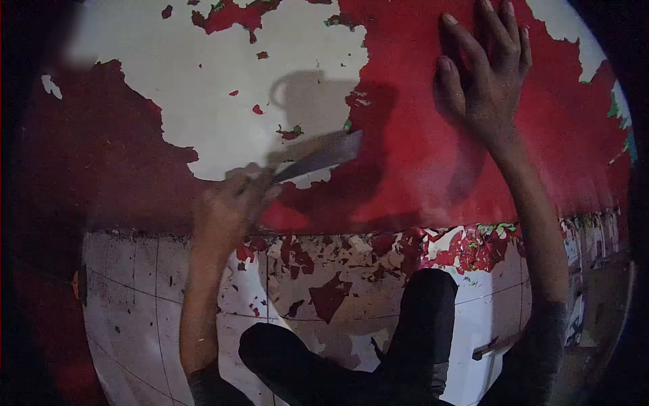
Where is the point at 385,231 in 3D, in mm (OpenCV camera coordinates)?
(226, 73, 757)

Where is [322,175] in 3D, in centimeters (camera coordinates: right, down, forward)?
(-0.4, -6.0, 34.1)

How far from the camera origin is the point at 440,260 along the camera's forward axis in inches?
27.62

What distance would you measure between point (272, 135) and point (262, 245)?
58.2 cm

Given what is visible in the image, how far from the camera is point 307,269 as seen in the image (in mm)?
728

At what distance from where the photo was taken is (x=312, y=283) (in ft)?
2.340

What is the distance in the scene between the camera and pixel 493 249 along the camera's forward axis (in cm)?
70.6

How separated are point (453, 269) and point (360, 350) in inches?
18.94

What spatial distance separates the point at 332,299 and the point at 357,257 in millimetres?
173

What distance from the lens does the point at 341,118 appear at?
21.2 centimetres

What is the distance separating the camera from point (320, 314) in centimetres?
67.6

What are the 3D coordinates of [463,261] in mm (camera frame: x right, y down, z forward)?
(572, 208, 706)

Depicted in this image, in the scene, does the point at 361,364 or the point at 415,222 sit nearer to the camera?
the point at 361,364

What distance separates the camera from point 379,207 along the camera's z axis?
754 millimetres

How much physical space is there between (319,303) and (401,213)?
0.446 m

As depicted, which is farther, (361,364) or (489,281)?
(489,281)

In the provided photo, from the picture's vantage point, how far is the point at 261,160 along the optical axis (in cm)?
28.0

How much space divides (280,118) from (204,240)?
162 millimetres

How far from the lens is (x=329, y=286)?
2.312ft

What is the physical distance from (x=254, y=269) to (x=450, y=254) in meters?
0.762
